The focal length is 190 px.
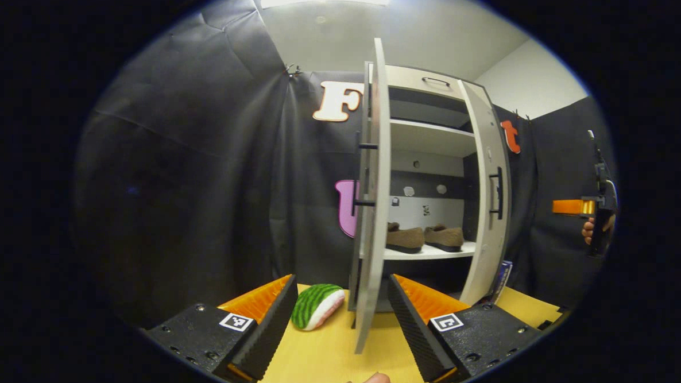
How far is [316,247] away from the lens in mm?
830

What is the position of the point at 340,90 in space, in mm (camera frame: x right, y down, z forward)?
(-3, -621, 855)

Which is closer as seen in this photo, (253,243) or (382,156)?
(382,156)

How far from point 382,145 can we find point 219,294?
600mm

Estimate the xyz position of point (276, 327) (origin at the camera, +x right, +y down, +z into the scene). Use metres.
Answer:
(-0.039, 0.091, 0.075)

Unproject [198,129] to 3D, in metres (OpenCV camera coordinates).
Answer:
(-0.353, -0.178, 0.329)

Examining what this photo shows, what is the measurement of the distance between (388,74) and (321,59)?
1.26 meters

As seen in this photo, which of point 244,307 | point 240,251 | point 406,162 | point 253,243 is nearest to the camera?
point 244,307

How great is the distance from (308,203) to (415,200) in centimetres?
47.9

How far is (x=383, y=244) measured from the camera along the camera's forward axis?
0.710 feet

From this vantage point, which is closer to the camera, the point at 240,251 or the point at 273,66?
the point at 240,251

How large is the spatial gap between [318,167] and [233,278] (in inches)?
25.27

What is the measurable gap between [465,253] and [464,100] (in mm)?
606

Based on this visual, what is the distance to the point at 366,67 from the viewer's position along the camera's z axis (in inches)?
20.85

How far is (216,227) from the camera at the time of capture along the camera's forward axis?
41.4cm

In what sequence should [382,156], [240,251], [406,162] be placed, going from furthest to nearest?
[406,162], [240,251], [382,156]

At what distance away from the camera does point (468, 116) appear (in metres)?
0.57

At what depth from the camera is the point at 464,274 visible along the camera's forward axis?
0.56 m

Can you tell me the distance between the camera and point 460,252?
1.397 ft

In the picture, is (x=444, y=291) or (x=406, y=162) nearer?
(x=444, y=291)

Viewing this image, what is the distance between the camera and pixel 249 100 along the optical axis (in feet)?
1.75

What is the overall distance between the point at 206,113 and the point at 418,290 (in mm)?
567

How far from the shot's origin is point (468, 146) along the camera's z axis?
57.2cm
